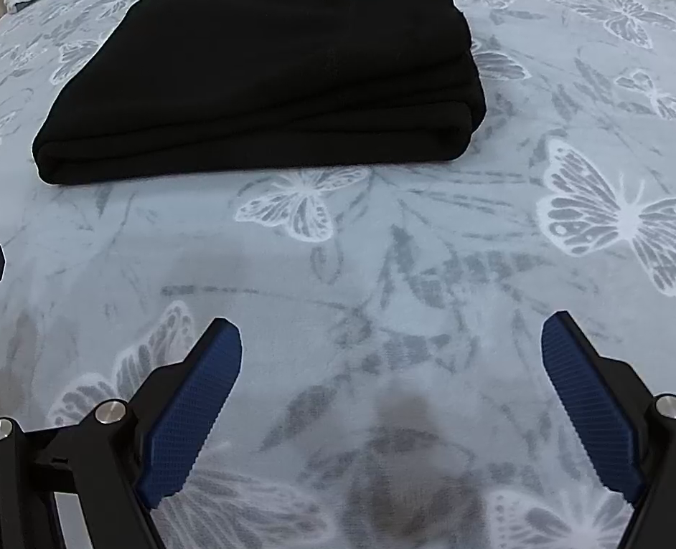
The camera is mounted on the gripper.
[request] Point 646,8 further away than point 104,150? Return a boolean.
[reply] true
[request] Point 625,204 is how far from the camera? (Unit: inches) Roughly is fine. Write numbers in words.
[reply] eight inches
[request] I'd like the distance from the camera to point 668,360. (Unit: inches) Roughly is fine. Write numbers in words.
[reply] six inches
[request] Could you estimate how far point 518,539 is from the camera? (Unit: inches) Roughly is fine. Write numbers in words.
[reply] five inches
